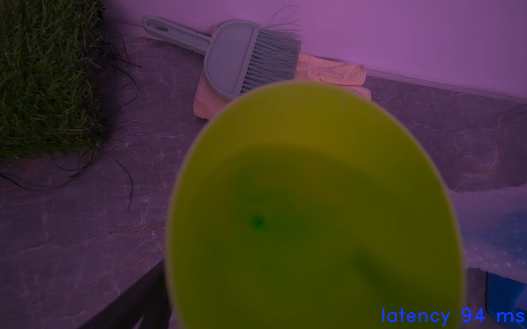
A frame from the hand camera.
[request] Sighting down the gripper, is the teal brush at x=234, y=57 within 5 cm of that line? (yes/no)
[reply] no
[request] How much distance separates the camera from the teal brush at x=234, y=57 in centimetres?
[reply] 23
